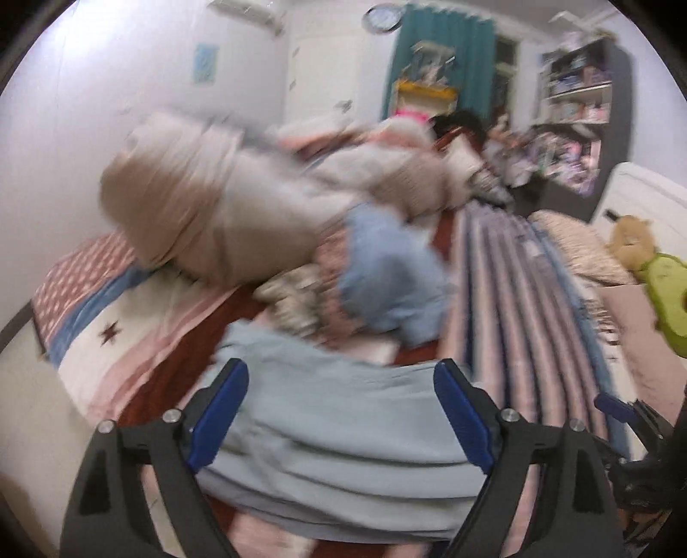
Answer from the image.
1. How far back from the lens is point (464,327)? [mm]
435 millimetres
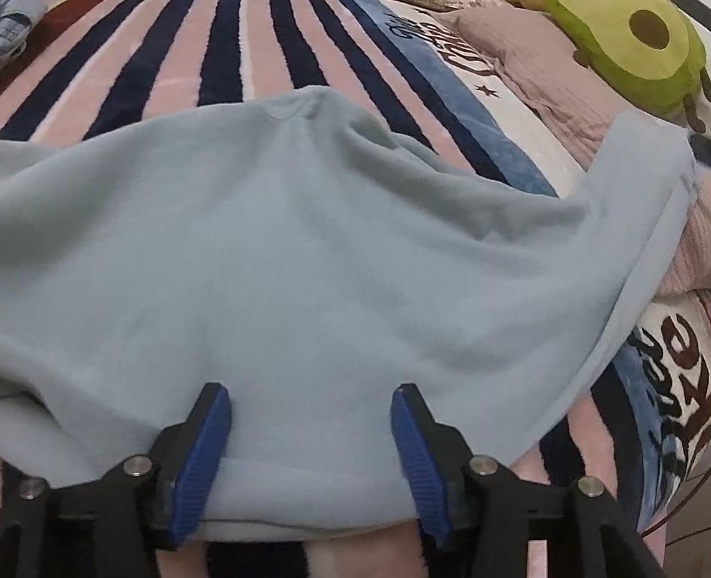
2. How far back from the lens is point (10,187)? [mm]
102 millimetres
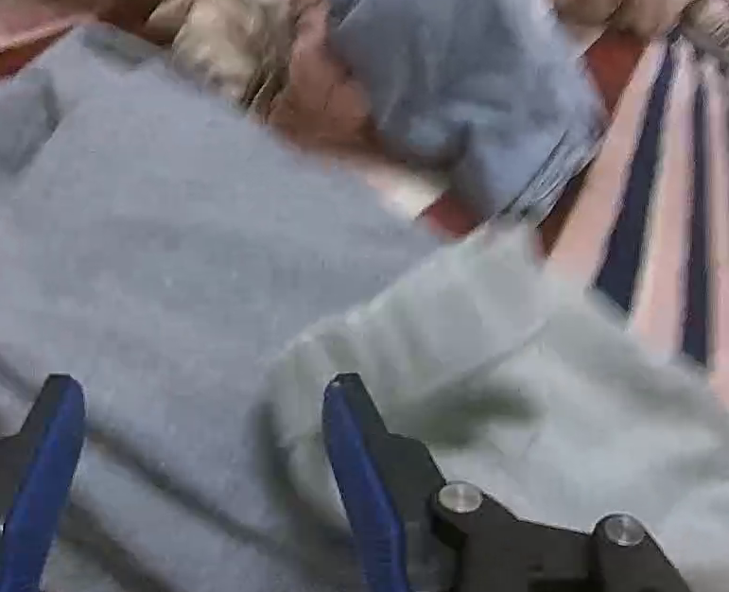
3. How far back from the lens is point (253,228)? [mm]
221 millimetres
